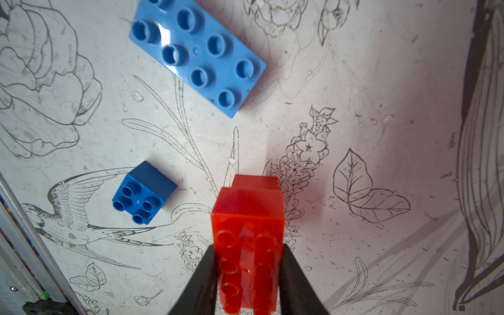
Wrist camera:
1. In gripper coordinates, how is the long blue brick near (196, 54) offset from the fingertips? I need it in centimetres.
left 2.6 cm, then up 9.0 cm, then forward 3.6 cm
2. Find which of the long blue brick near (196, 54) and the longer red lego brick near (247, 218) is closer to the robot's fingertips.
the longer red lego brick
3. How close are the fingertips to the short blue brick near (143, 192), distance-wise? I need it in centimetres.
8.5 cm
